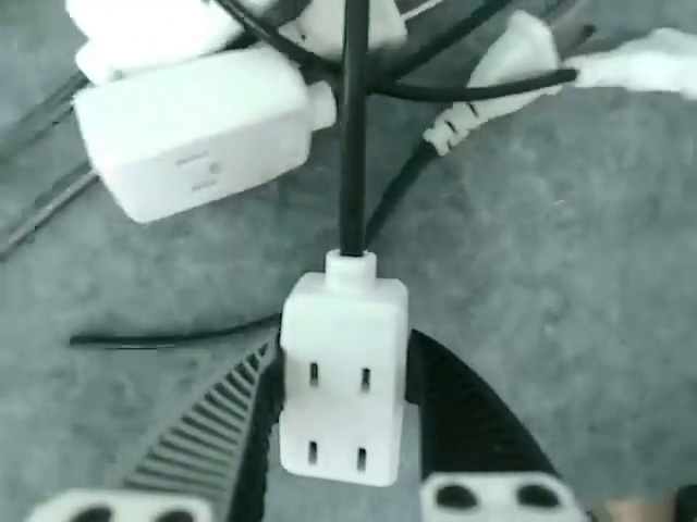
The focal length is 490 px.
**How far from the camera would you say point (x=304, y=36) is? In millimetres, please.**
~116 millimetres.

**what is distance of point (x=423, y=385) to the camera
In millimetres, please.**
~104 millimetres.

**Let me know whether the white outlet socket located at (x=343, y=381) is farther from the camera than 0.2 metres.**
No.

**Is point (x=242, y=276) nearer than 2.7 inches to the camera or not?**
No.

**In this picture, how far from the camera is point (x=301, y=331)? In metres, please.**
~0.113 metres.

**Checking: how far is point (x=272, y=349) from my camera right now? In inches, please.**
~4.5 inches.

